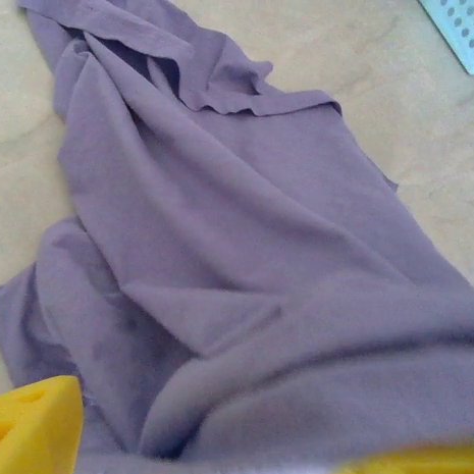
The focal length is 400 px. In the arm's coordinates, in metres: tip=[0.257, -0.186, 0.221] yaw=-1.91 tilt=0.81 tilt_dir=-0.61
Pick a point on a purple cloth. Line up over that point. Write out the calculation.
Purple cloth: at (165, 295)
Going straight down, the gripper lands at: (110, 386)
Error right in the image ≈ 0.028 m
Error up in the image ≈ 0.052 m
Image right, in the arm's axes = (cos(yaw), sin(yaw)) = (cos(-1.91), sin(-1.91)) = (-0.333, -0.943)
Image up, in the arm's axes = (-sin(yaw), cos(yaw)) = (0.943, -0.333)
Move = error right · image right + error up · image up = 0.028 · (-0.333, -0.943) + 0.052 · (0.943, -0.333) = (0.040, -0.044) m
New position = tip + move = (0.257, -0.186) + (0.040, -0.044) = (0.297, -0.230) m
Distance to move = √(0.040² + (-0.044)²) = 0.059 m
Lined up to begin with (within 0.02 m)? 0.059 ≥ 0.02, so no
